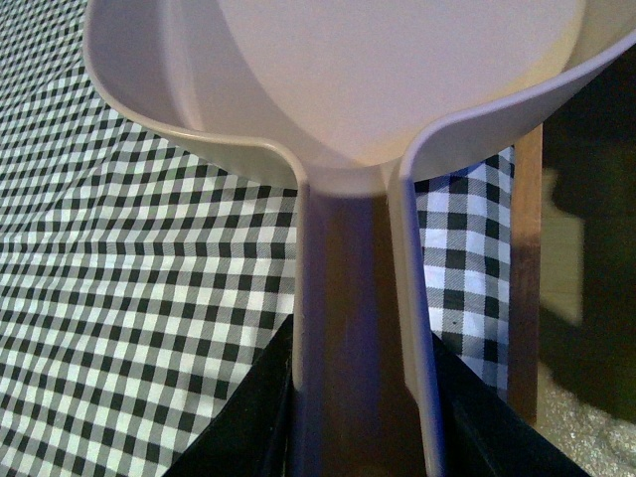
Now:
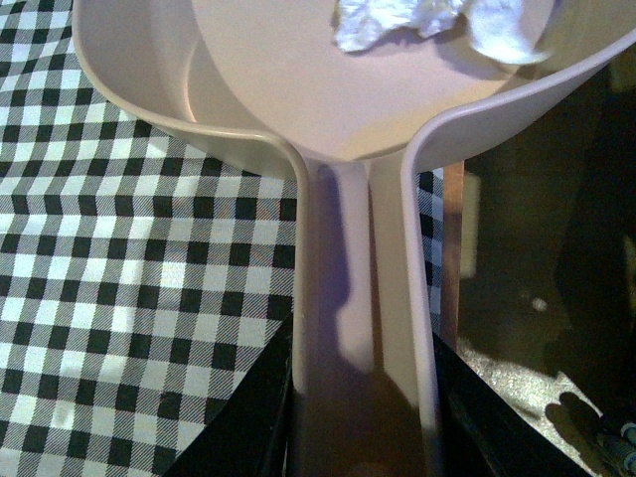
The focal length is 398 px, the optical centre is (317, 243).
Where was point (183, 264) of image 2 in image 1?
[294, 295]
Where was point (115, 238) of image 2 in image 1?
[244, 273]
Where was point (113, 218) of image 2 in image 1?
[243, 258]
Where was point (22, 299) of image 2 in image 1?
[177, 319]
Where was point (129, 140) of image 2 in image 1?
[255, 199]
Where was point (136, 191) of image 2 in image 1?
[260, 238]
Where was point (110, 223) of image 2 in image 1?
[241, 262]
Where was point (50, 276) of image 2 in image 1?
[197, 302]
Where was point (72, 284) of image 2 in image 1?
[212, 309]
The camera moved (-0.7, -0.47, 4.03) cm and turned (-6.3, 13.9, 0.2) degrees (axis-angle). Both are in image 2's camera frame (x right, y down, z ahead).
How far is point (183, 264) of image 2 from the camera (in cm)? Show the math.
Match in image 1: (294, 295)
Lens distortion: small
Corrected for the turn = (294, 295) rotated by (6.3, -13.9, -0.2) degrees = (194, 252)
Disparity in y = 252 − 264 = -12 px
Pixels from centre = 252 − 243 = 9 px
Depth = (focal length × move down − pixels from centre × move ahead) ÷ disparity = (398 × (-0.47) − 9 × 4.03) ÷ (-12) = (-187.06 − 36.27) ÷ (-12) = -223.33 ÷ (-12) = 18.6 cm
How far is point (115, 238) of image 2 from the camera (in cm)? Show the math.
Match in image 1: (244, 273)
Lens distortion: small
Corrected for the turn = (244, 273) rotated by (6.3, -13.9, -0.2) degrees = (138, 230)
Disparity in x = 138 − 115 = 23 px
Pixels from centre = 138 − 317 = -179 px
Depth = (focal length × move right − pixels from centre × move ahead) ÷ disparity = (398 × (-0.7) − (-179) × 4.03) ÷ 23 = (-278.6 − (-721.37)) ÷ 23 = 442.77 ÷ 23 = 19.3 cm
